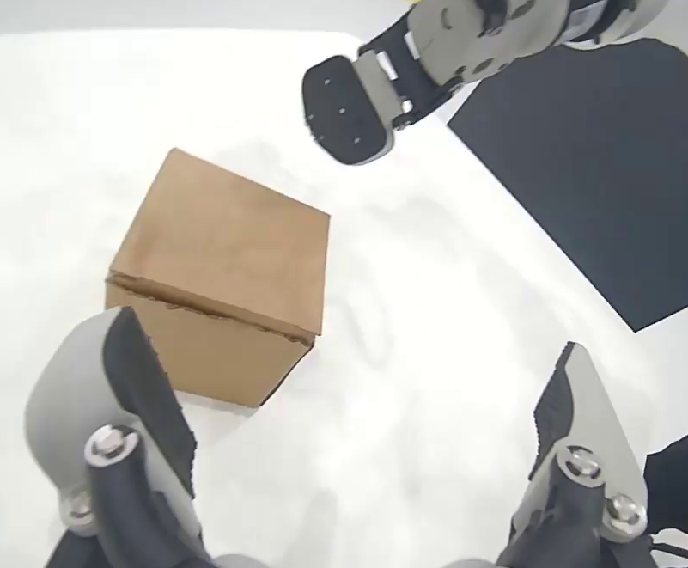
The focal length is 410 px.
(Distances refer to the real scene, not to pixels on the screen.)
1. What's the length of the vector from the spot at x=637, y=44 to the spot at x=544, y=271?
69.4cm
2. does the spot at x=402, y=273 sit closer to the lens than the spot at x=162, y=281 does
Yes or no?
no
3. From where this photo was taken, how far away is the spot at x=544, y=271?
47.2cm
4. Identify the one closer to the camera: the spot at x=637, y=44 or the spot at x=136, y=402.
the spot at x=136, y=402
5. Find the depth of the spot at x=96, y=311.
21.5cm
